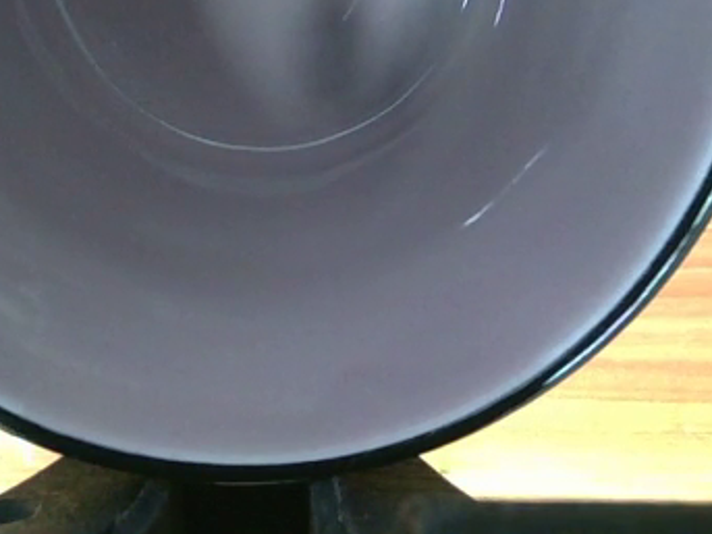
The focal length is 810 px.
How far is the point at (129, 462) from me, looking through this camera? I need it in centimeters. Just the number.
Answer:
8.4
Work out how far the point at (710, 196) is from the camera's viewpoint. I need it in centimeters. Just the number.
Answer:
8.2
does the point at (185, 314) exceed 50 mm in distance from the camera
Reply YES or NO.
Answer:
YES
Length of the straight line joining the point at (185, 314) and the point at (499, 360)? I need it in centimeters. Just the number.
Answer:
4.0
